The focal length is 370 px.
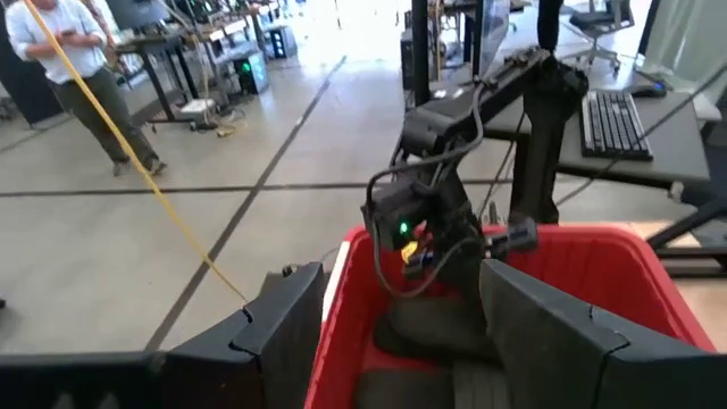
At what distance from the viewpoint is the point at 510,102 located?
0.483 meters

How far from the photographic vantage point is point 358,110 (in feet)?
13.086

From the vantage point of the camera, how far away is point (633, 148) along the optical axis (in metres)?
0.920

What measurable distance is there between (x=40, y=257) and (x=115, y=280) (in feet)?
2.458

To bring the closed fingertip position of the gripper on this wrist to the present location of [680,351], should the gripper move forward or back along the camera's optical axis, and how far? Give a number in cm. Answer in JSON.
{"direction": "back", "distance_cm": 5.3}

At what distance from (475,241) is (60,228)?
334.5 centimetres

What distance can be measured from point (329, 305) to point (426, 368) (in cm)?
20.9

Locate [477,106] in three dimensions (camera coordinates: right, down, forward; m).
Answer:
(0.135, -0.124, 0.445)

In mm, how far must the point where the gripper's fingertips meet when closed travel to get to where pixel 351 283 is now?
437

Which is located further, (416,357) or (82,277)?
(82,277)

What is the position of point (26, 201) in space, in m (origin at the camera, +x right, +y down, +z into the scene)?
(-2.946, -0.058, 3.156)

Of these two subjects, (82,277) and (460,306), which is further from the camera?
(82,277)

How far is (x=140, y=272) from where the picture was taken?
2240 millimetres

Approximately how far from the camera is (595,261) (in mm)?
541

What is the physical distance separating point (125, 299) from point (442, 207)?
2.220 metres

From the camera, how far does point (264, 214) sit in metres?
2.607

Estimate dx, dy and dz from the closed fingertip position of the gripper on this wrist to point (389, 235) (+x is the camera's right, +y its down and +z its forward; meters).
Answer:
(0.017, 0.014, 0.331)

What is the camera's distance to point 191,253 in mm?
2333

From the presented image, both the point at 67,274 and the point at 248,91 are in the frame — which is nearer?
the point at 67,274

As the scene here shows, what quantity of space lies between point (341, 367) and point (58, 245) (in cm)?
297.7

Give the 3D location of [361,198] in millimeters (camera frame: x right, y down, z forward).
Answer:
(-33, -72, 2619)

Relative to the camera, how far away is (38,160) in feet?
12.712

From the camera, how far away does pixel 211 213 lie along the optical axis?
269.6 cm

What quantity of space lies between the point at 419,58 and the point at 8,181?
434.8cm

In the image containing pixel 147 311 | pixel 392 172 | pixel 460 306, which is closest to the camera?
pixel 392 172

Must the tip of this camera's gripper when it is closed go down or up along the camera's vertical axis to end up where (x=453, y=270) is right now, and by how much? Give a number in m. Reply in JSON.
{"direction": "down", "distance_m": 0.062}

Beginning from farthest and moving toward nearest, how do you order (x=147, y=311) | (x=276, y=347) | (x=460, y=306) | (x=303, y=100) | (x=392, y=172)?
(x=303, y=100), (x=147, y=311), (x=460, y=306), (x=392, y=172), (x=276, y=347)
